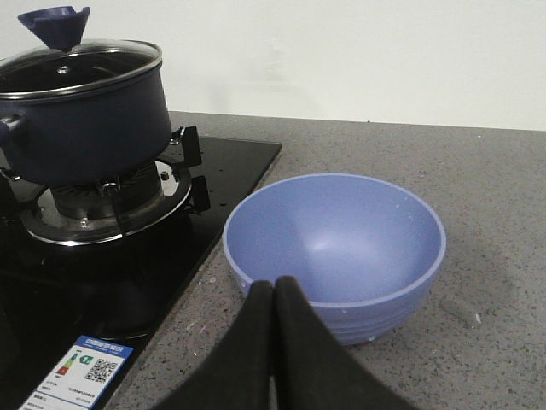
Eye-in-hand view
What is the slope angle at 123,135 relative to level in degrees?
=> 88
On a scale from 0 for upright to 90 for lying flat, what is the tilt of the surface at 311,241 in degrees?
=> 35
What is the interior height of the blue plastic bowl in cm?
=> 6.7
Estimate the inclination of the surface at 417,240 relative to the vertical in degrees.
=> 17
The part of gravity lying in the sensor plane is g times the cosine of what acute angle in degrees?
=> 33
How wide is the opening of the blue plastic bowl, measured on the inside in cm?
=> 14.4
